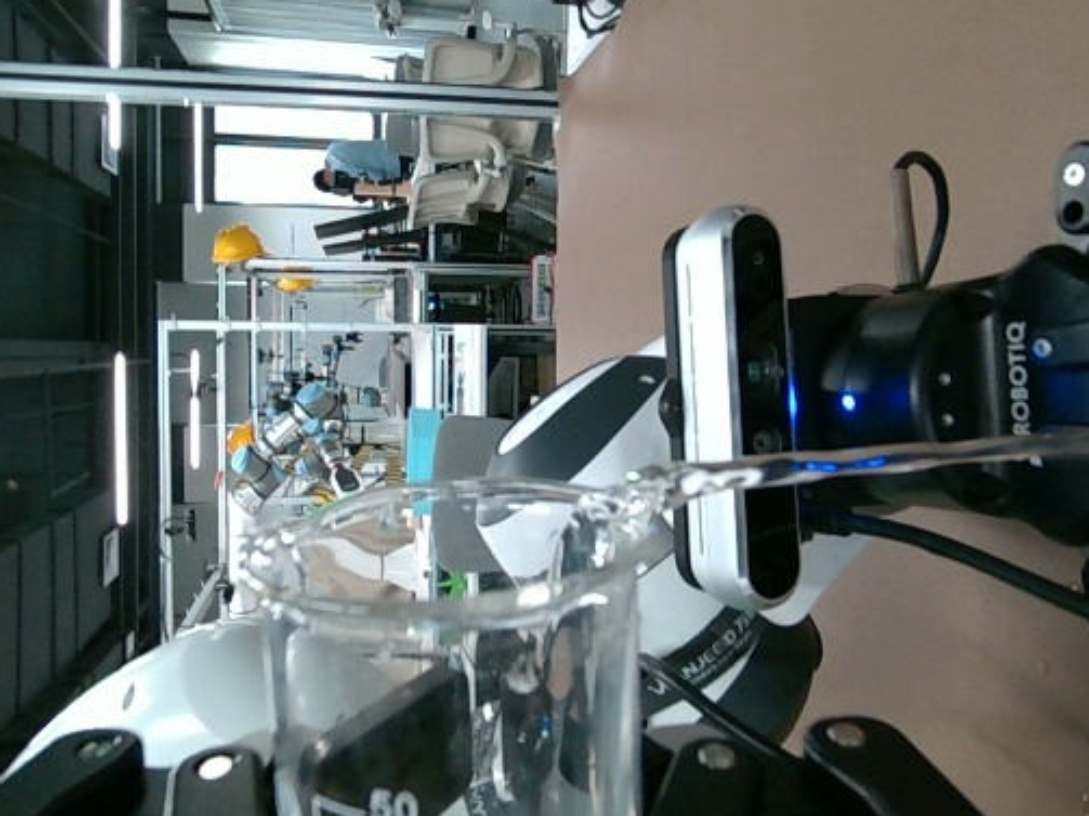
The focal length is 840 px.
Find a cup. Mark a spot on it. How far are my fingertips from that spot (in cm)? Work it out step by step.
Where the fingertips would meet: pixel (493, 676), depth ≈ 16.4 cm
Cup: pixel (460, 708), depth ≈ 9.4 cm
Forward = object depth - fingertip depth = 9.4 - 16.4 = -7.0 cm
Right of the fingertips ≈ 0.1 cm
Down from the fingertips ≈ -2.2 cm
Distance = sqrt(forward^2 + right^2 + down^2) = sqrt((-7.0)^2 + 0.1^2 + (-2.2)^2) = 7.3 cm
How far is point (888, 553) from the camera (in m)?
0.504
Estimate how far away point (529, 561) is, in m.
0.136
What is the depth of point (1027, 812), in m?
0.399
